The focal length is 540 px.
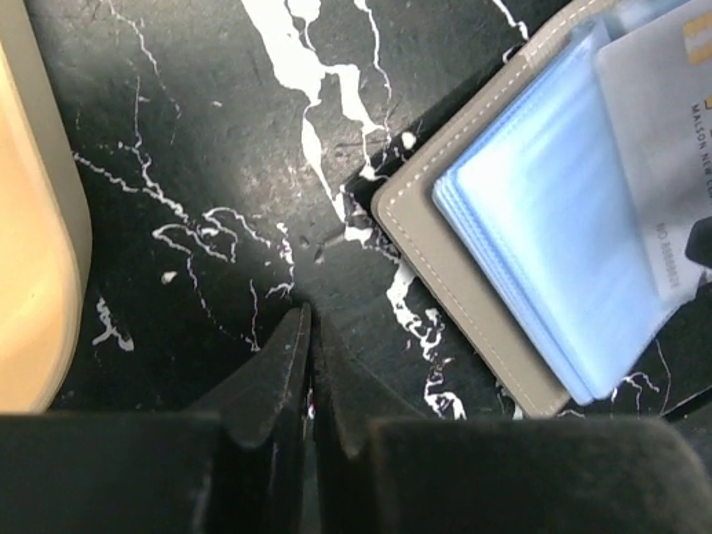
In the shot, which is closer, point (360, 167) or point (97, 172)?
point (97, 172)

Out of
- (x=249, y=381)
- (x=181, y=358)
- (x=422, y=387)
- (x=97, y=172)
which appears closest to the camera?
(x=249, y=381)

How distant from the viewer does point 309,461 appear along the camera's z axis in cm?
16.6

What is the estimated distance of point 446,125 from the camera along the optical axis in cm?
14.2

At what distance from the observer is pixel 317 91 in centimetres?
13.2

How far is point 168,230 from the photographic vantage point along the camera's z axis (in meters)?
0.13

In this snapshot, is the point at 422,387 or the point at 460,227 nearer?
the point at 460,227

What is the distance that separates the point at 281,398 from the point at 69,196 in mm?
51

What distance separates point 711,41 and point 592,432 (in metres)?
0.15

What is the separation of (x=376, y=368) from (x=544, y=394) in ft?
0.18

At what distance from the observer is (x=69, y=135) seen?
0.12 metres

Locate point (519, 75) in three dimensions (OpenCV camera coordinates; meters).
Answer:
(0.043, -0.050, 0.143)

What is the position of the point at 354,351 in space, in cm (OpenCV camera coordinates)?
(-0.1, 2.5, 16.0)

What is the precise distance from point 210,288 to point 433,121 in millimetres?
74

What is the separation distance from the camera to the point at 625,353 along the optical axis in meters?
0.17

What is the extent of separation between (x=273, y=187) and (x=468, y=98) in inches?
2.30

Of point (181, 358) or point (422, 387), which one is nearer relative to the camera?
point (181, 358)

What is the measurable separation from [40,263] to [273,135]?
62mm

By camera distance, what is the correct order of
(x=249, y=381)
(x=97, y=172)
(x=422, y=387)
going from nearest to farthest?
(x=249, y=381) → (x=97, y=172) → (x=422, y=387)

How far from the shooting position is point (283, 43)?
0.12 meters

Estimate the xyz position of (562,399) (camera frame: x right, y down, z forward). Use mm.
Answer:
(67, 43, 182)

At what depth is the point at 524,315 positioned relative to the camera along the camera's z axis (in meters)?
0.15

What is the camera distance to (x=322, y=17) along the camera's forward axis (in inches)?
4.99
